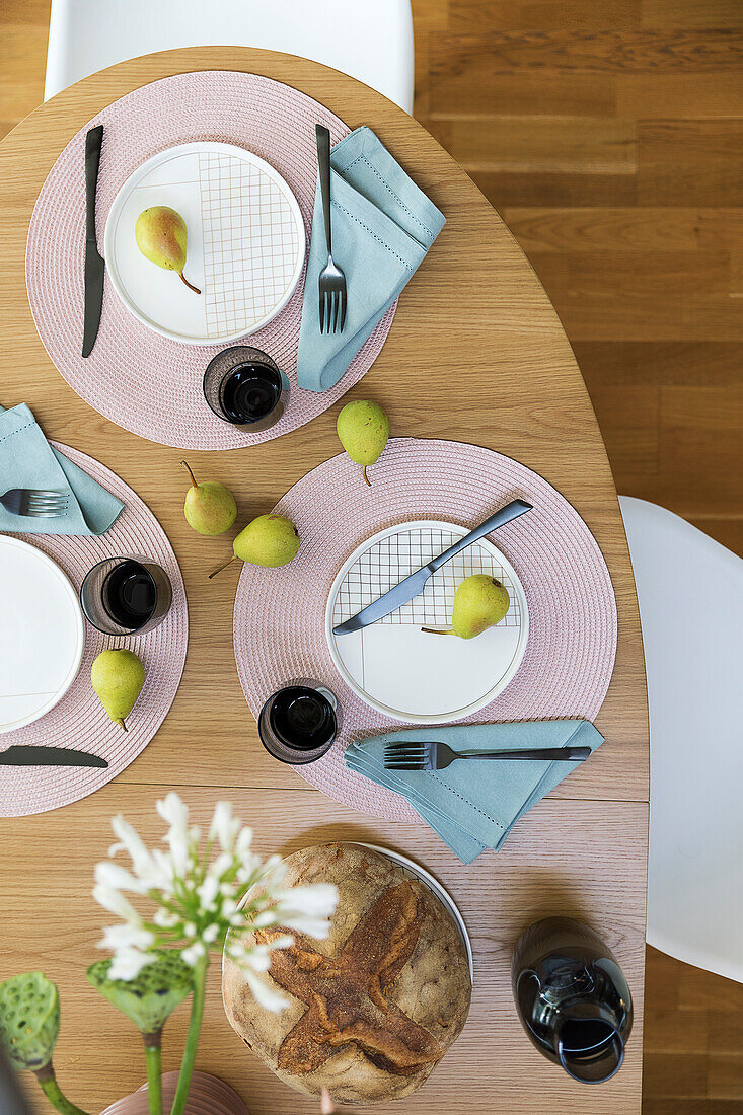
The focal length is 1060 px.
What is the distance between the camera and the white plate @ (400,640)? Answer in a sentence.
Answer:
The white plate @ (400,640) is at a depth of 105 cm.
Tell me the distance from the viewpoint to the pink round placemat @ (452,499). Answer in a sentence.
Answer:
Seen from the camera, the pink round placemat @ (452,499) lies at a depth of 106 cm.
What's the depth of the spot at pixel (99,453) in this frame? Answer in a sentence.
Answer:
The camera is separated from the spot at pixel (99,453) by 107 cm.
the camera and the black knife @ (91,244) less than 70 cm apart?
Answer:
No
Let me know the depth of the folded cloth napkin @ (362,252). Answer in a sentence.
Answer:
The folded cloth napkin @ (362,252) has a depth from the camera of 106 cm.
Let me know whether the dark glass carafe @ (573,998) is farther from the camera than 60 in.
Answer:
No
